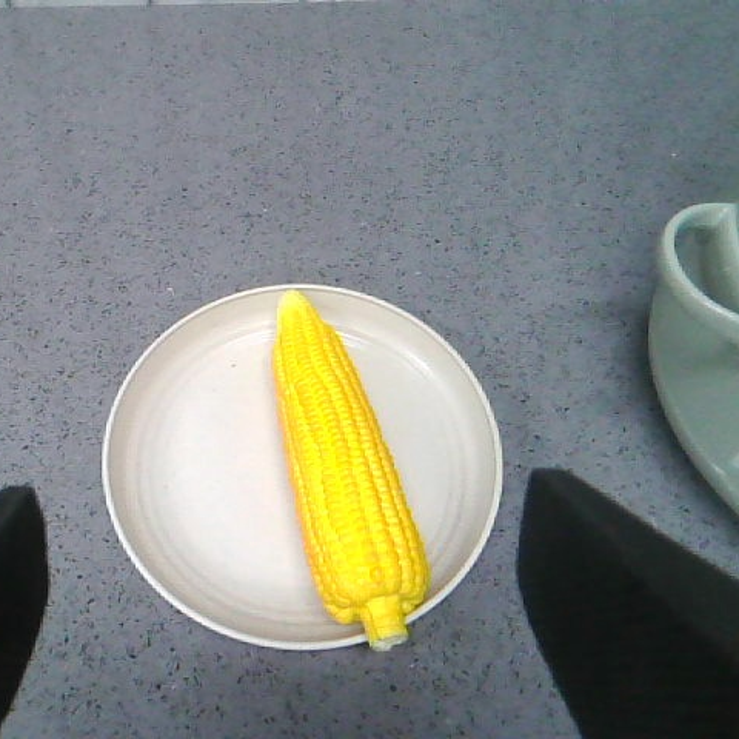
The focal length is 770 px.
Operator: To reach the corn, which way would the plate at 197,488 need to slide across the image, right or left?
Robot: Right
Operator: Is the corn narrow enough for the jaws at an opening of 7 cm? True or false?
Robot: True
